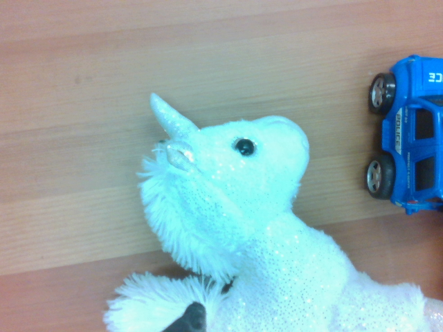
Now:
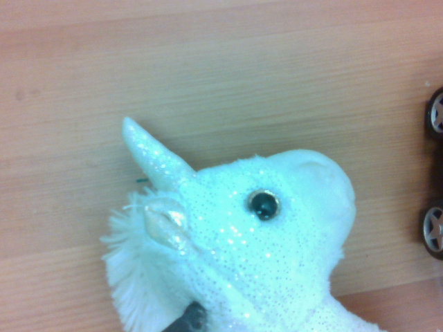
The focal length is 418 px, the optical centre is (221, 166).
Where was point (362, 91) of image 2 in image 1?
[321, 78]
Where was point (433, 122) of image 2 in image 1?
[373, 100]
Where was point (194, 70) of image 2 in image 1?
[199, 63]
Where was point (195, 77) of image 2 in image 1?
[200, 68]
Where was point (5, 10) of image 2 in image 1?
[67, 21]
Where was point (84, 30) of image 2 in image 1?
[122, 35]
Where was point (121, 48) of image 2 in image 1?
[147, 47]
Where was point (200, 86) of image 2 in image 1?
[203, 74]
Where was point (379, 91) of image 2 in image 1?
[334, 78]
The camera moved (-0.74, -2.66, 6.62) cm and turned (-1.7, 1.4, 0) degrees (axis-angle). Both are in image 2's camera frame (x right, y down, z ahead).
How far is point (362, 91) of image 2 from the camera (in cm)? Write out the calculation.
Match in image 1: (321, 78)
Lens distortion: small
Without the rotation = (321, 78) rotated by (1.7, -1.4, 0) degrees = (311, 65)
Shift in x = 311 - 362 = -51 px
Pixels from centre = 311 - 221 = 90 px
Depth = (focal length * move right - pixels from centre * move ahead) / shift = (418 * (-0.74) - 90 * 6.62) / (-51) = (-309.32 - 595.8) / (-51) = -905.12 / (-51) = 17.7 cm
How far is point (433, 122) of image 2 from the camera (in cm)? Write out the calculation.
Match in image 1: (373, 100)
Lens distortion: small
Without the rotation = (373, 100) rotated by (1.7, -1.4, 0) degrees = (362, 88)
Shift in x = 362 - 433 = -71 px
Pixels from centre = 362 - 221 = 141 px
Depth = (focal length * move right - pixels from centre * move ahead) / shift = (418 * (-0.74) - 141 * 6.62) / (-71) = (-309.32 - 933.42) / (-71) = -1242.74 / (-71) = 17.5 cm
